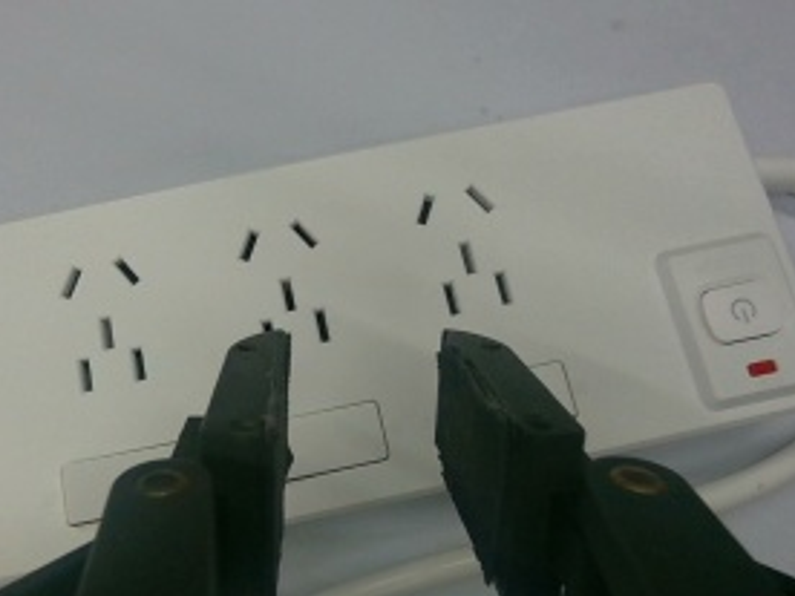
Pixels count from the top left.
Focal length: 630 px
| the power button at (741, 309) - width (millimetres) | 17 |
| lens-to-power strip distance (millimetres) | 149 |
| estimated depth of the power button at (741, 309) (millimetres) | 141 |
